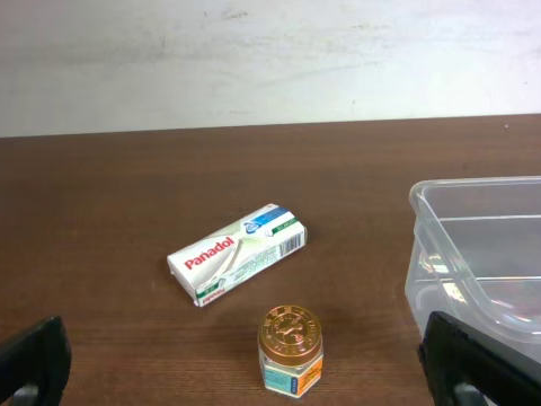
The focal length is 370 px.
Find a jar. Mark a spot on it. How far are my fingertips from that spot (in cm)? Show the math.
Where the fingertips would meet: pixel (246, 333), depth ≈ 9.5 cm
Jar: pixel (289, 333), depth ≈ 22.4 cm
Forward = object depth - fingertip depth = 22.4 - 9.5 = 12.9 cm
Right of the fingertips ≈ 2.5 cm
Down from the fingertips ≈ 4.5 cm
Straight-line distance = sqrt(forward^2 + right^2 + down^2) = sqrt(12.9^2 + 2.5^2 + 4.5^2) = 13.9 cm
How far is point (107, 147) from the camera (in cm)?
58.5
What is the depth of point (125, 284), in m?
0.336
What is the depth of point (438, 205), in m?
0.271
